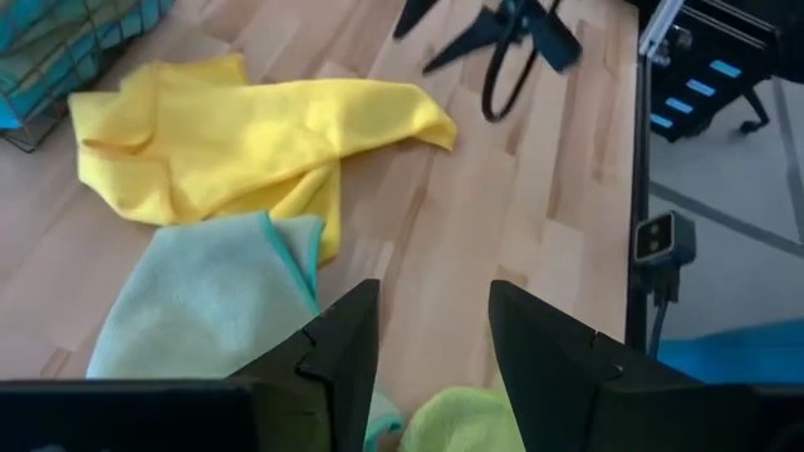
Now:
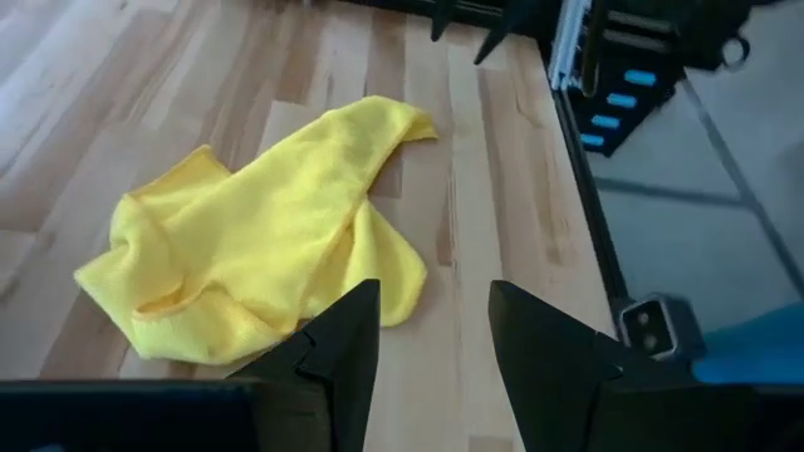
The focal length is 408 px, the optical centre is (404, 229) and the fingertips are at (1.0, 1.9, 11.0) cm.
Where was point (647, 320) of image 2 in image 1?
[657, 231]
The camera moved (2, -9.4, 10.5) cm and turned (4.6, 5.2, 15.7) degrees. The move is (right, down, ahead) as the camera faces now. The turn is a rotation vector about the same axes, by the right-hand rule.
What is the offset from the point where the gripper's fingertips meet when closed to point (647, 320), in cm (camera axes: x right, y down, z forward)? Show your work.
Same point in image 1: (657, 231)
Lens distortion: small
With the camera's turn undone = (657, 231) rotated by (-4.6, -5.2, -15.7) degrees = (604, 202)
Shift in y = 202 − 320 = -118 px
Pixels from centre = 202 − 229 = -27 px
Depth = (focal length × move down − pixels from centre × move ahead) / shift = (408 × (-9.4) − (-27) × 10.5) / (-118) = (-3835.2 − (-283.5)) / (-118) = -3551.7 / (-118) = 30.1 cm
Right of the camera ≈ 18.1 cm
Down from the camera ≈ 6.8 cm
Offset = (right, down, depth) − fingertips = (18.1, 6.8, 30.1) − (1.0, 1.9, 11.0) = (17.1, 4.9, 19.1) cm
Would closing now pinch that exact spot? no
